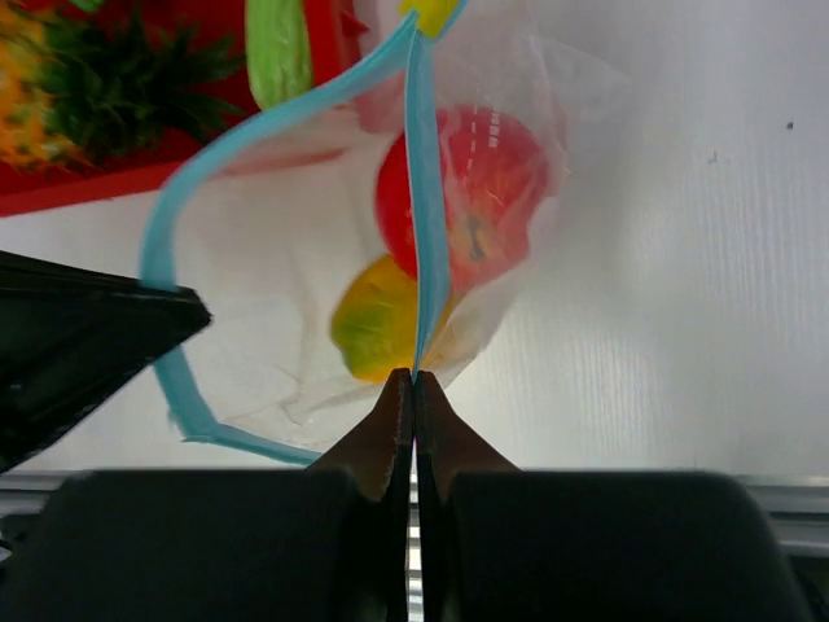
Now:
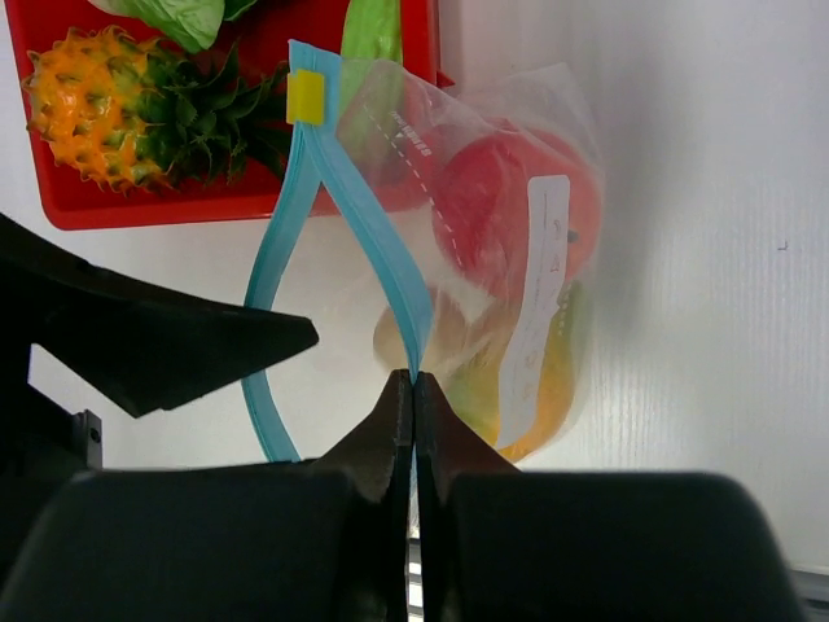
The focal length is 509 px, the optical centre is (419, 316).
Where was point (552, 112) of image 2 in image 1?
[466, 48]
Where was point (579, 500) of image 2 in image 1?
on the gripper
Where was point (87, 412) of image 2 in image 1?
moved
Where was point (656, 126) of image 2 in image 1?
[571, 54]
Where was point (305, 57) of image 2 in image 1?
moved
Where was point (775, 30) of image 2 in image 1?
out of view
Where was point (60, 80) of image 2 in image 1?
out of view
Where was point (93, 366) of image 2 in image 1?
moved
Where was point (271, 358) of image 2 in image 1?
moved
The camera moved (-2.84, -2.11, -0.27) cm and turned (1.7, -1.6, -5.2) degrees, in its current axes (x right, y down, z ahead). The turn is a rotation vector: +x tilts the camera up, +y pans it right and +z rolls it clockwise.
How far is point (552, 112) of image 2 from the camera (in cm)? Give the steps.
In image 1: (466, 48)
Lens distortion: small
Corrected for the turn = (466, 48) rotated by (-1.7, 1.6, 5.2) degrees = (503, 72)
Shift in x = 503 - 552 = -49 px
Pixels from centre = 503 - 419 = 84 px
Depth = (focal length · move right - pixels from centre · move ahead) / shift = (509 · (-2.84) - 84 · (-0.27)) / (-49) = (-1445.56 - (-22.68)) / (-49) = -1422.88 / (-49) = 29.0 cm
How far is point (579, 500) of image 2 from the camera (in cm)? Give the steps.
In image 1: it moves with the camera, so can't triangulate
Depth ≈ 3.3 cm
